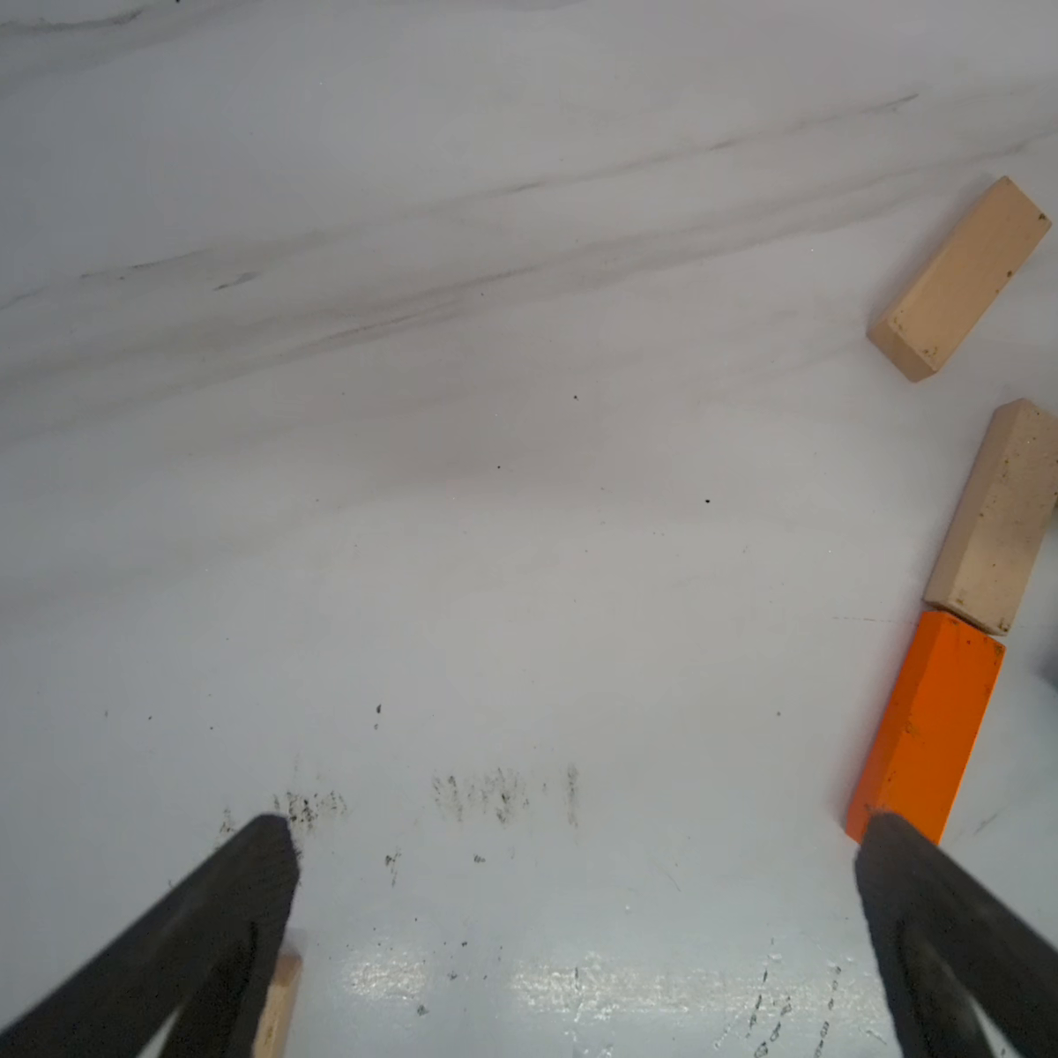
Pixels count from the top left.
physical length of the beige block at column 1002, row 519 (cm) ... 8.8
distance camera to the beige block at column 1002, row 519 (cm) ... 23.4
